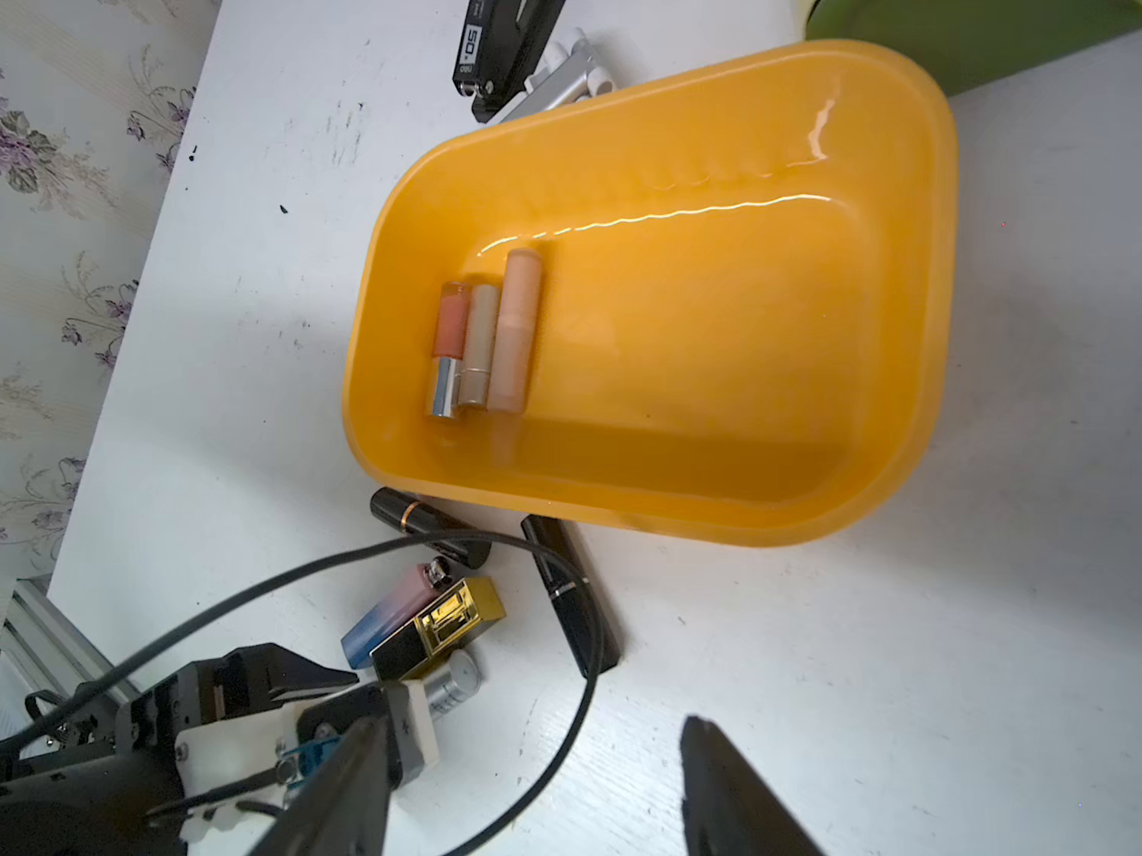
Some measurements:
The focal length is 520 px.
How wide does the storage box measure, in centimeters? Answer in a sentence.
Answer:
My estimate is 16.4 centimeters.
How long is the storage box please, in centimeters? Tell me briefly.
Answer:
Probably 24.5 centimeters.
